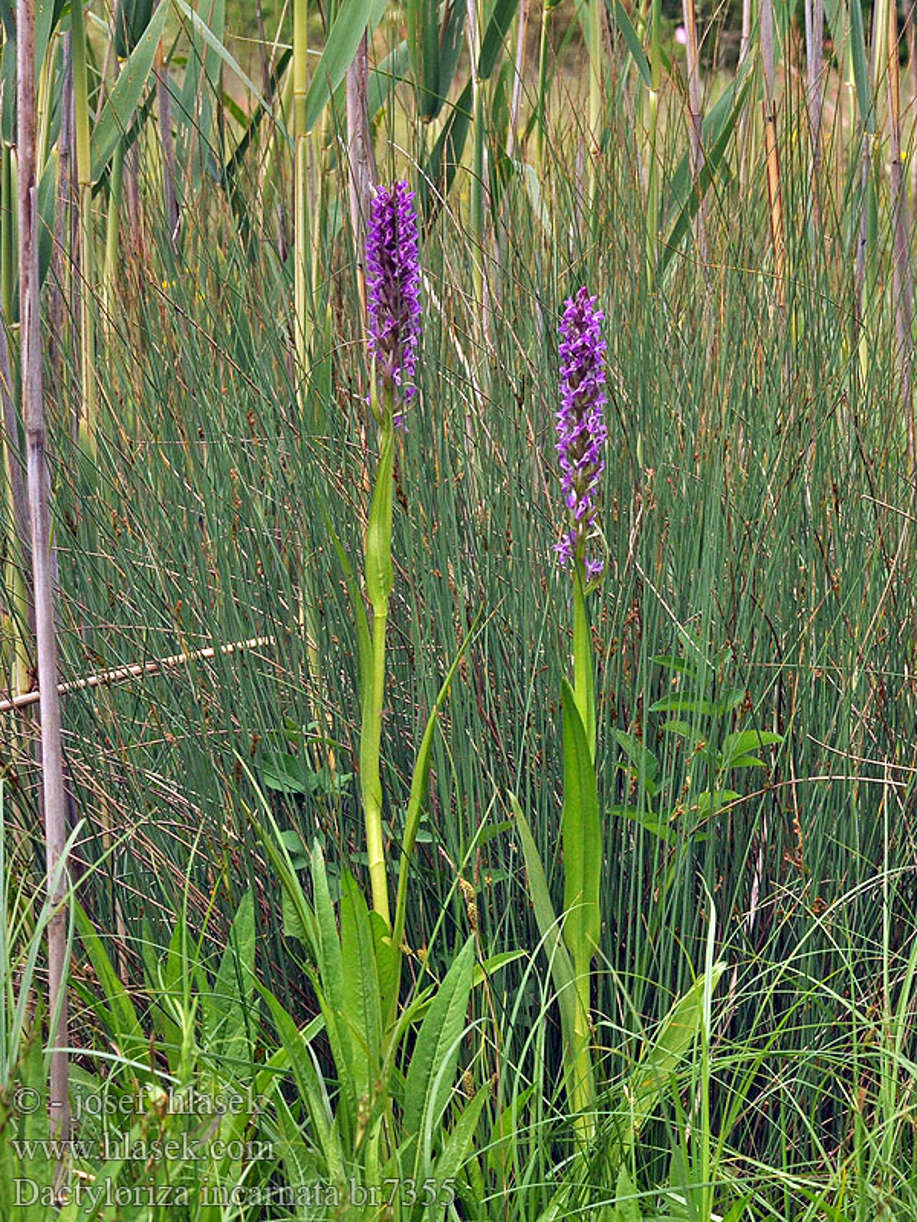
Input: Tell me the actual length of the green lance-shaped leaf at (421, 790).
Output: The estimate for the length of the green lance-shaped leaf at (421, 790) is 14.3 centimetres.
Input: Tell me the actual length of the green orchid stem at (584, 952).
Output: The estimate for the length of the green orchid stem at (584, 952) is 25.3 centimetres.
